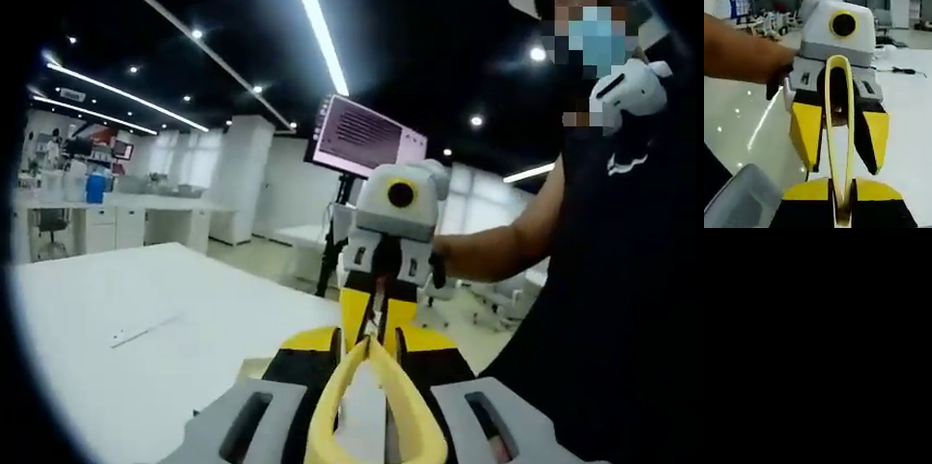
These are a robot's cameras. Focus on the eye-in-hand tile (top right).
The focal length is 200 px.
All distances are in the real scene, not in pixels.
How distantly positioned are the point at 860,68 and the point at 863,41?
0.096ft

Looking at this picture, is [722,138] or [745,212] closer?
[745,212]

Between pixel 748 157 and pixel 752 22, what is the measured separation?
5000 millimetres

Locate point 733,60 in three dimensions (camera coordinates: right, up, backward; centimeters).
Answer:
(-13.3, 7.9, -29.1)

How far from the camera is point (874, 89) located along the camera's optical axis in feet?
0.582

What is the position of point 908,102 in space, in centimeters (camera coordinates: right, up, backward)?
(37.6, 4.1, -79.5)

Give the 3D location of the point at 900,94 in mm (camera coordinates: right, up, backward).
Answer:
(369, 80, -861)

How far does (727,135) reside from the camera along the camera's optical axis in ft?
6.807

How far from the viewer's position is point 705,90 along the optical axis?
3.257m

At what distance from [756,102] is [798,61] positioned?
2.661m

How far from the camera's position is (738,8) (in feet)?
17.133

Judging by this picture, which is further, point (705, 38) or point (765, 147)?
point (765, 147)

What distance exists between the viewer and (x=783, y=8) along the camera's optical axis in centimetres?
545.2

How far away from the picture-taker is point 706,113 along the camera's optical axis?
8.311ft

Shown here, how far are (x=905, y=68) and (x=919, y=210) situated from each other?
3.029 ft

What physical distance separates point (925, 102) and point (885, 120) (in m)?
0.754

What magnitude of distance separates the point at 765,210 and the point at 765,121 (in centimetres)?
201.7

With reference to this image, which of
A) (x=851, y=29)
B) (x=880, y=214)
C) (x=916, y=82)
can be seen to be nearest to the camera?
(x=880, y=214)

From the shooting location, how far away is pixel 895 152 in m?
0.552

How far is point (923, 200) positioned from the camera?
0.394 metres

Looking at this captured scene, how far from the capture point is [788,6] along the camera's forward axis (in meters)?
5.436

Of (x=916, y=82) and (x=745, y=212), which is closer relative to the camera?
(x=745, y=212)

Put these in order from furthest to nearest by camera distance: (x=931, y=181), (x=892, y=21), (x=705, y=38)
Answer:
(x=892, y=21), (x=931, y=181), (x=705, y=38)
